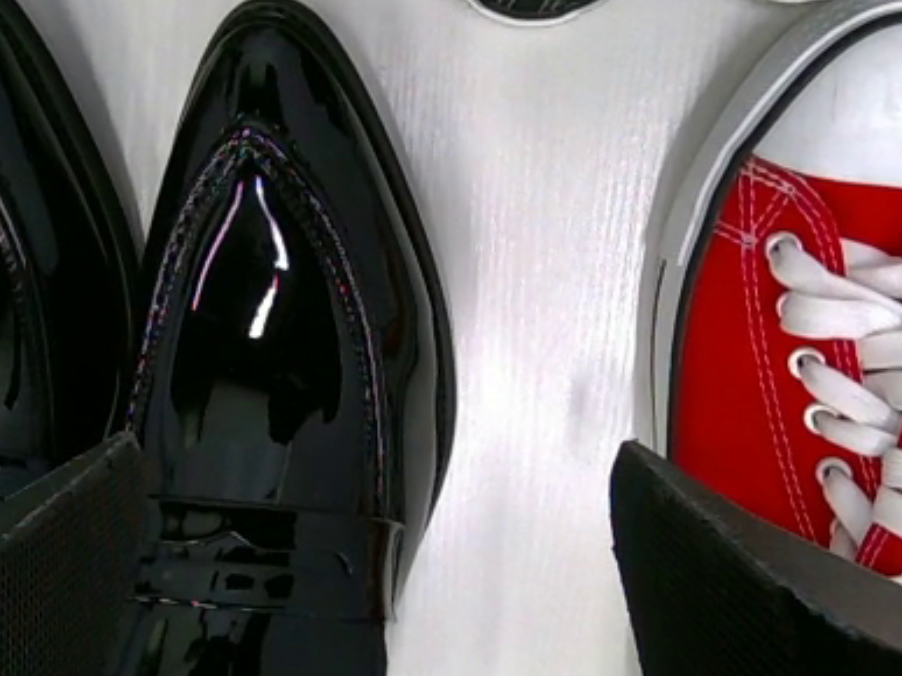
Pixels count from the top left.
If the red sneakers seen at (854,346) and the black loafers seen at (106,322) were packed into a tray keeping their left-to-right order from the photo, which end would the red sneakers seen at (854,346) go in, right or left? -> right
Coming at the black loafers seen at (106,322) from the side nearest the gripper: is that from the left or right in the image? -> right
